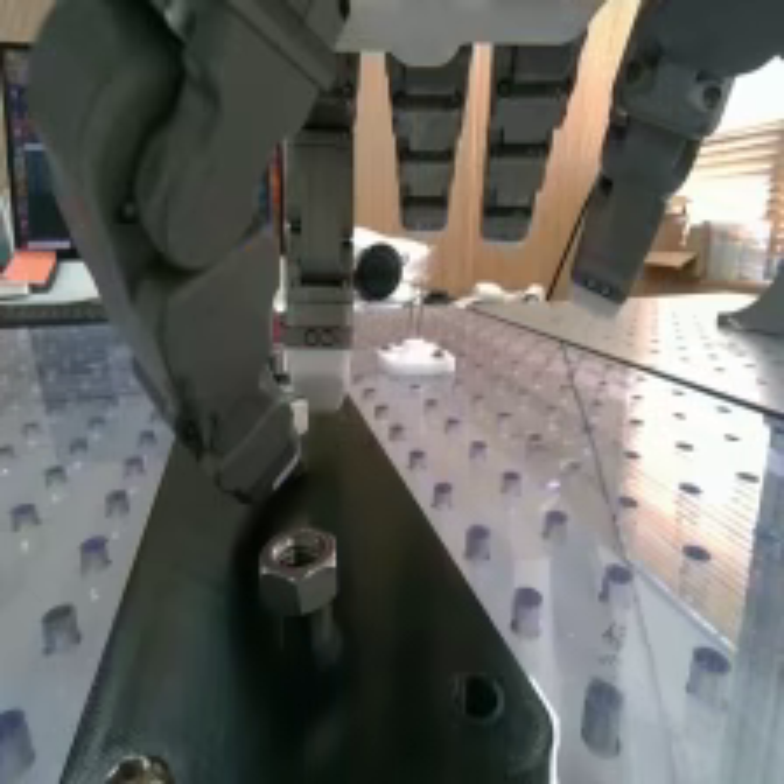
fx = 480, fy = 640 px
Tell me: the monitor or the larger nut at (299, 568), which is nearer the camera?
Answer:
the larger nut
Looking at the picture, what's the actual width of the larger nut at (299, 568)?
Answer:
approx. 1.2 cm
Between the larger nut at (299, 568) and the monitor at (36, 218), how far is it?
Answer:
approx. 117.8 cm
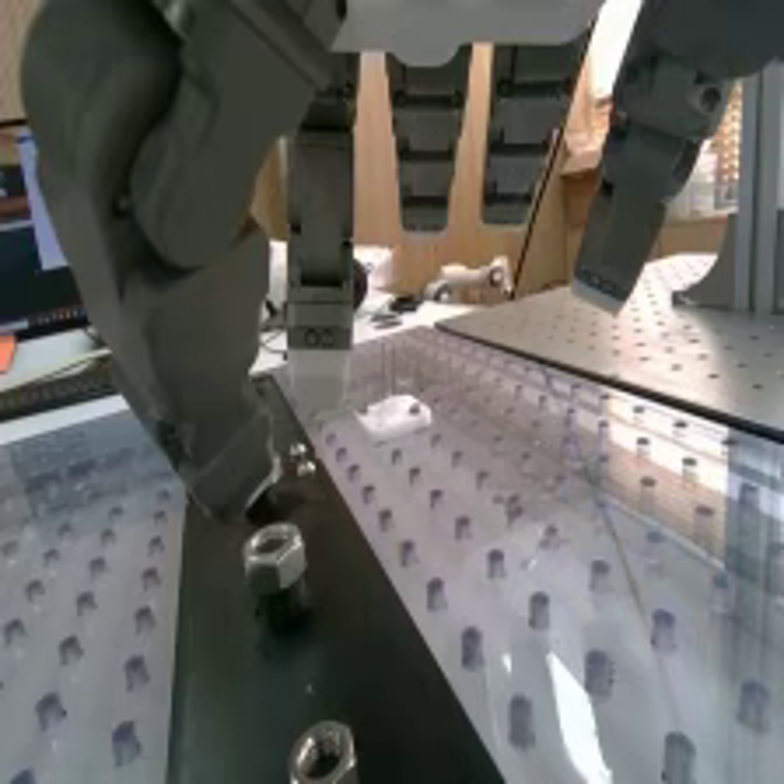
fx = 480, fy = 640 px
Tell me: the larger nut at (274, 558) or the monitor, which is nearer the camera?
Answer:
the larger nut
Between the larger nut at (274, 558) and the monitor at (40, 292), how far is it?
Answer:
approx. 107.9 cm
